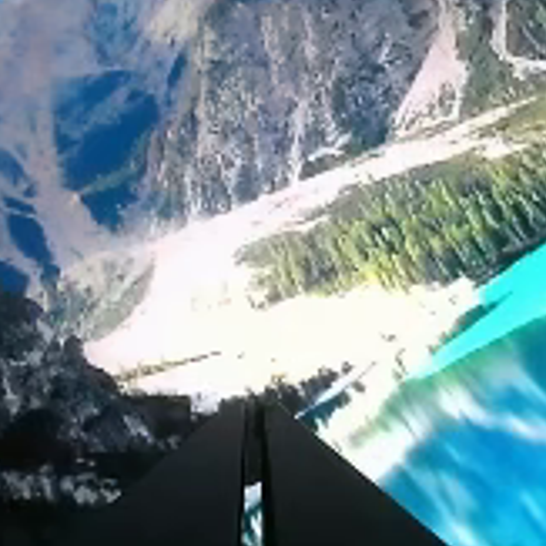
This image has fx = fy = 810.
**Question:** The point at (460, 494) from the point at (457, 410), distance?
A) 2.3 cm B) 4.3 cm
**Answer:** B

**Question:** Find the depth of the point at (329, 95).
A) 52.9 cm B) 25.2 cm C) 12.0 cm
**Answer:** A

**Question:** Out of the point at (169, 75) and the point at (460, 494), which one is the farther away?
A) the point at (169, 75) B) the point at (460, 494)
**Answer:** A

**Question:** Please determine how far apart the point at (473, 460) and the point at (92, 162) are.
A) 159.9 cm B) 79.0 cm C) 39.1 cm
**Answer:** C

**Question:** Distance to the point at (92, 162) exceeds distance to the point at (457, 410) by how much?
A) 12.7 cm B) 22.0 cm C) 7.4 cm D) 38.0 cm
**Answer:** B

